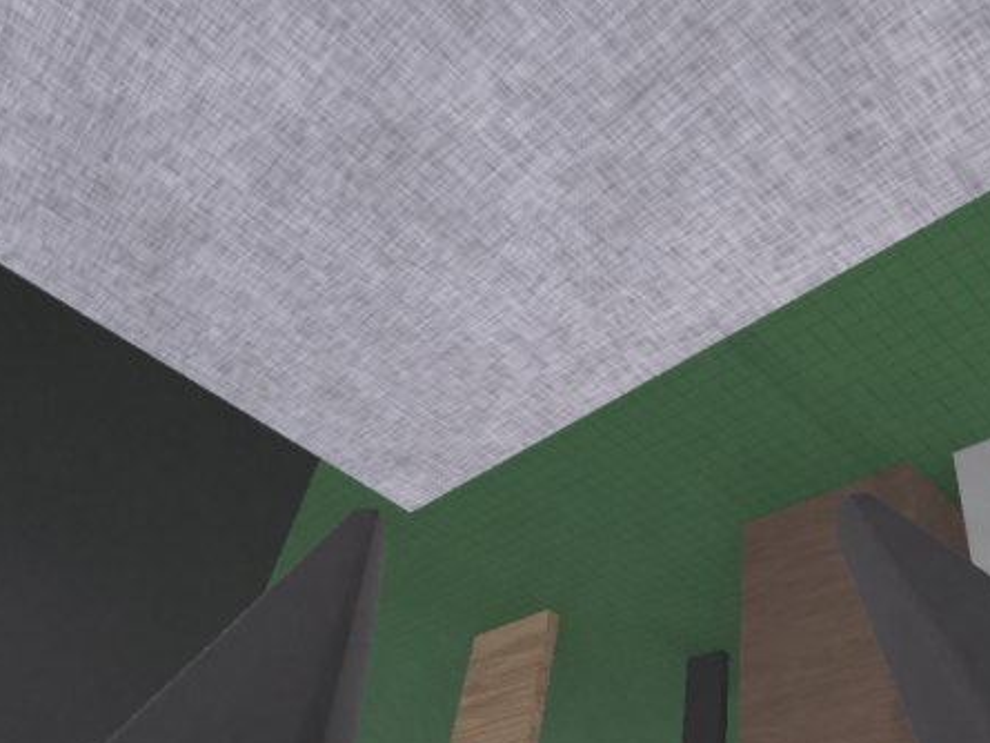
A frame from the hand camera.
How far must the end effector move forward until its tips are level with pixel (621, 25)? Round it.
27 centimeters.
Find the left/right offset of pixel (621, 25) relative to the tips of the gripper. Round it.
Right 3 centimeters.
